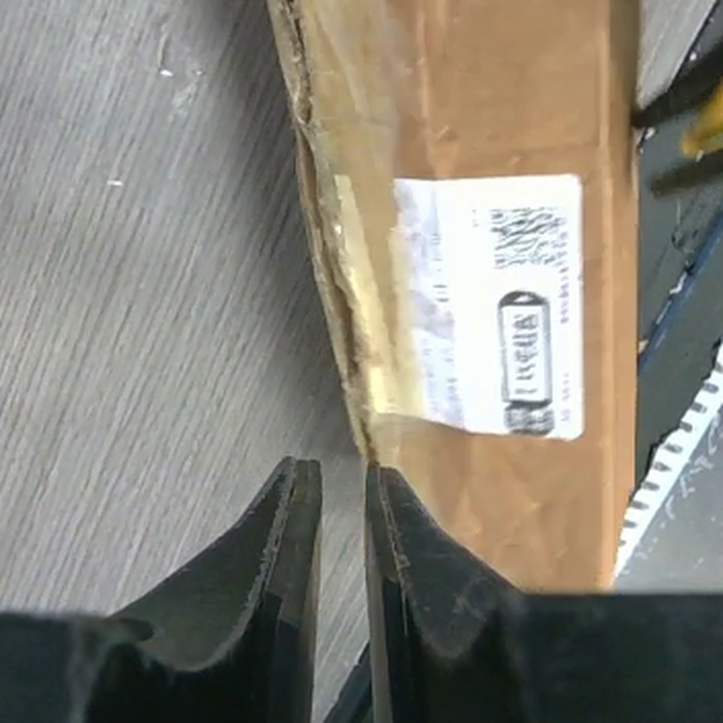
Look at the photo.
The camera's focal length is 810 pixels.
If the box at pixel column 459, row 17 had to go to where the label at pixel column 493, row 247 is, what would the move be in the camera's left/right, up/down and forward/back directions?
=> right: 1.2 cm, then down: 4.7 cm, then forward: 2.5 cm
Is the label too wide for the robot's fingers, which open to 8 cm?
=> no
